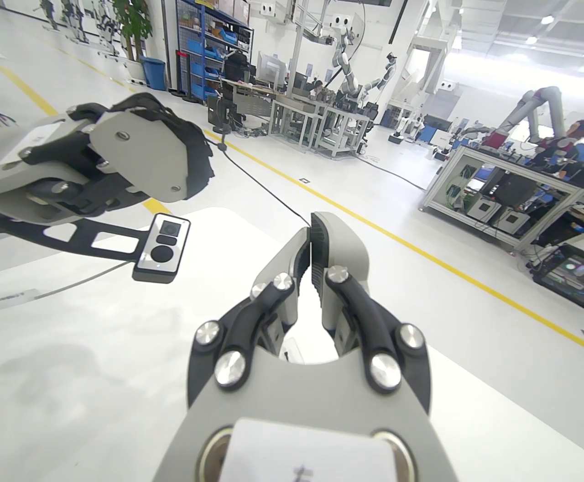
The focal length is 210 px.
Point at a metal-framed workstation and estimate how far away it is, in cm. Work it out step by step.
Pixel: (481, 210)
Opposite edges: (489, 235), (518, 164)
Apparent span = √((518 − 489)² + (235 − 164)²) = 77 px
Actual span ≈ 86.3 cm
Depth = focal length × actual span / apparent span = 210 × 86.3 / 77 = 235.4 cm
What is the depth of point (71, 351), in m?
0.26
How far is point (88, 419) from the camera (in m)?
0.22
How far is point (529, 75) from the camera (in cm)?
430.7
